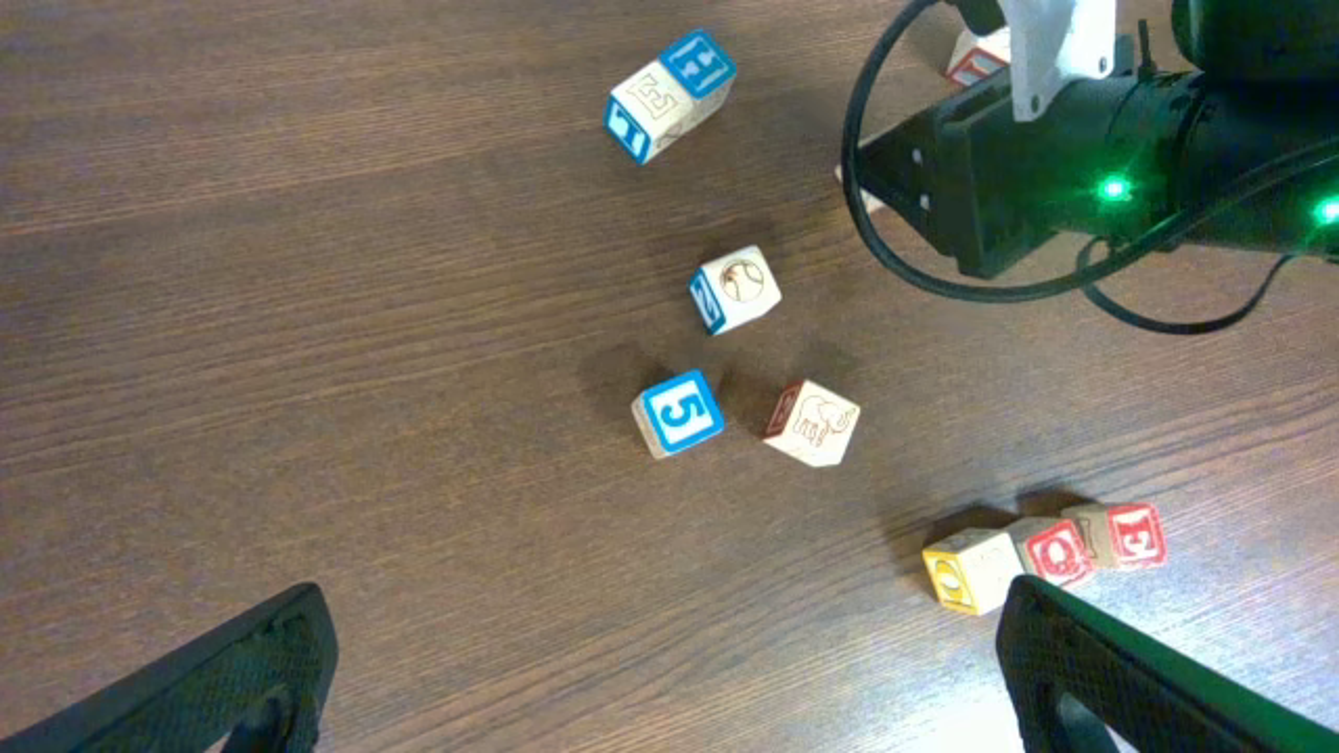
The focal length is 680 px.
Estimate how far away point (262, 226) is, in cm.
31.3
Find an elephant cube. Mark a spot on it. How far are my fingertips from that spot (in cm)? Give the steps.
Where the fingertips would meet: at (665, 618), depth ≈ 9.5 cm
Elephant cube: at (810, 427), depth ≈ 31.4 cm
Forward = object depth − fingertip depth = 31.4 − 9.5 = 21.9 cm
Right of the fingertips ≈ 6.5 cm
Down from the fingertips ≈ -1.1 cm
Total distance = √(forward² + right² + down²) = √(21.9² + 6.5² + (-1.1)²) = 22.9 cm
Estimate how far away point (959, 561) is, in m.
0.316
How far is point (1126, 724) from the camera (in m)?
0.070
